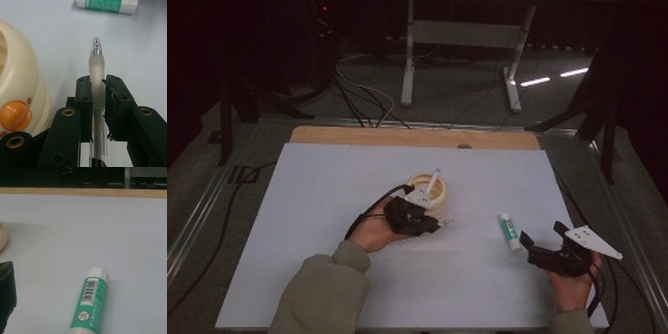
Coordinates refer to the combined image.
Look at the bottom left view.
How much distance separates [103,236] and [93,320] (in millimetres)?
159

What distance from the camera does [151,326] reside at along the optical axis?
0.552ft

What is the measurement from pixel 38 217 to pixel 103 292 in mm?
237

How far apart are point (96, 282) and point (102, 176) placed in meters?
1.83

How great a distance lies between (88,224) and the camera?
329 millimetres

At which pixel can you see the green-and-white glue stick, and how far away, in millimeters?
(89,314), 158 millimeters

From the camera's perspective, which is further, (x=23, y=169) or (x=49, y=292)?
(x=23, y=169)

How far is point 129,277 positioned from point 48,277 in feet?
0.31

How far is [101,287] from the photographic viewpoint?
184mm

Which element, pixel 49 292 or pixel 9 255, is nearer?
pixel 49 292

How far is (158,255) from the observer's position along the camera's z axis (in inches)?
9.55

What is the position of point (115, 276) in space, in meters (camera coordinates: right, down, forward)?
(0.037, 0.030, 0.222)

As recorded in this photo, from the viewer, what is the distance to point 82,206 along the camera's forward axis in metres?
0.39

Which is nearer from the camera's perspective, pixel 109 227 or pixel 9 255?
pixel 9 255

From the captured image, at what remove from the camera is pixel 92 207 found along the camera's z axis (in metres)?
0.38

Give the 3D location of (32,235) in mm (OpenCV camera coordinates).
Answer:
(-82, -24, 321)

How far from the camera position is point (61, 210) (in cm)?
38.3

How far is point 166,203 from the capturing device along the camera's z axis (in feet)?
1.16
